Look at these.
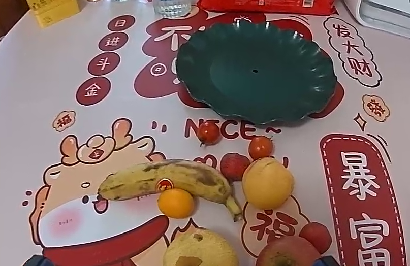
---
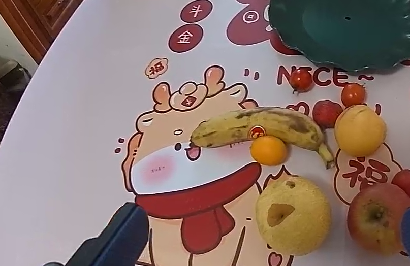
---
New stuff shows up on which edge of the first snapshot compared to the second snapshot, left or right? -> right
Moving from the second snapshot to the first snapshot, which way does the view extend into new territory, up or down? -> up
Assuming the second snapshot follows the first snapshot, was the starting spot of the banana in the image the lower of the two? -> yes
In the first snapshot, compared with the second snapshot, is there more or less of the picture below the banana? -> less
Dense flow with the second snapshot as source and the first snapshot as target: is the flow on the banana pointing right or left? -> left
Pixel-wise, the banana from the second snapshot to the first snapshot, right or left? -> left
